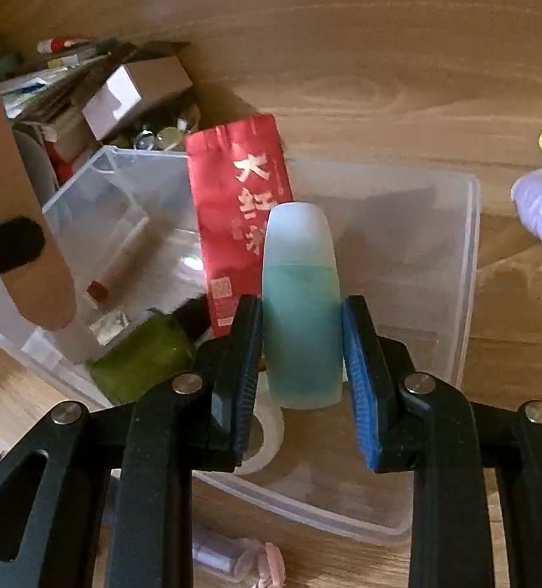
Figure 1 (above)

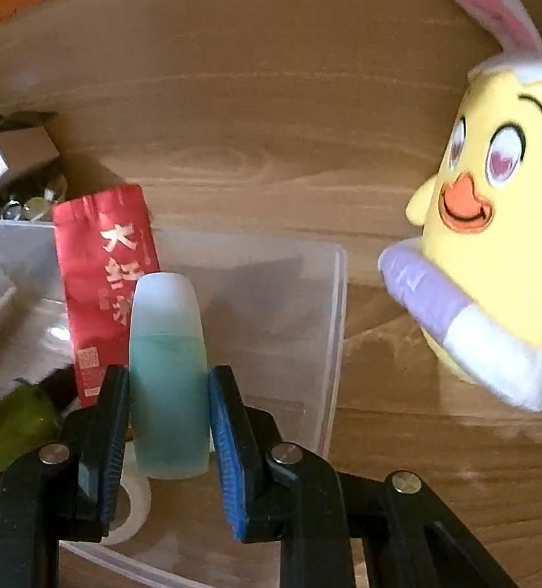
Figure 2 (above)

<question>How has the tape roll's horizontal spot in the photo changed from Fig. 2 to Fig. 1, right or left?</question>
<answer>right</answer>
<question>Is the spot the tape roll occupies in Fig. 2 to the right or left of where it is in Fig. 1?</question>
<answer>left</answer>
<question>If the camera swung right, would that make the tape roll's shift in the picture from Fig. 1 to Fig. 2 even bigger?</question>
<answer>yes</answer>
